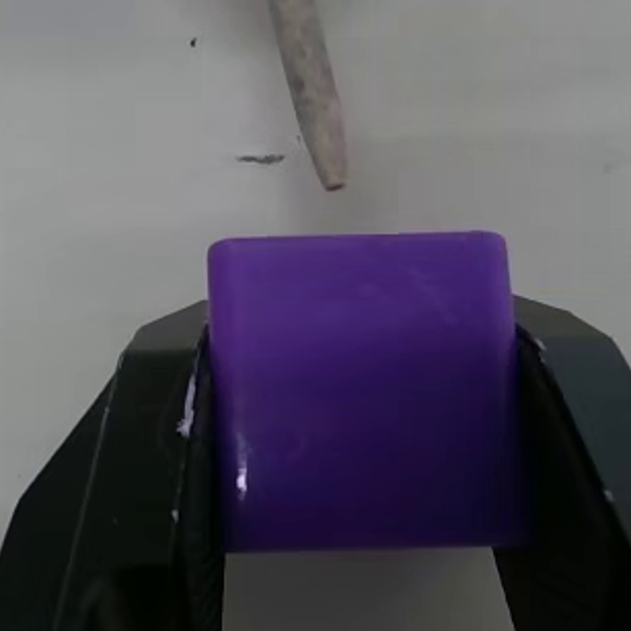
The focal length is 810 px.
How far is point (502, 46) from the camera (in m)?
0.115
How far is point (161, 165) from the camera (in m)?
0.110
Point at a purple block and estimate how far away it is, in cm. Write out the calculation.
Position in the image: (360, 348)
Edge pixels: (362, 237), (371, 548)
Span in the image = √((371 - 362)² + (548 - 237)²) = 311 px
True span ≈ 2.8 cm
Depth = focal length × true span / span in the image = 810 × 2.8 / 311 = 7.3 cm
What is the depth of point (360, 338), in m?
0.075
